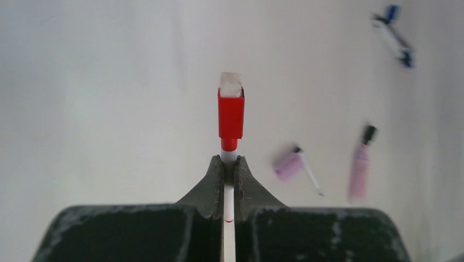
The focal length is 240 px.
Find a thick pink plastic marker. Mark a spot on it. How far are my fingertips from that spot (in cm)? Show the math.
Where the fingertips would meet: pixel (230, 159), depth ≈ 14.9 cm
Thick pink plastic marker: pixel (360, 166), depth ≈ 38.8 cm
Forward = object depth - fingertip depth = 38.8 - 14.9 = 23.9 cm
Right of the fingertips ≈ 21.3 cm
Down from the fingertips ≈ 4.0 cm
Straight-line distance = √(forward² + right² + down²) = √(23.9² + 21.3² + 4.0²) = 32.3 cm
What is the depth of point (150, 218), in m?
0.03
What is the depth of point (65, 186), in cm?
21.1
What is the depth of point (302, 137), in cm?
33.3
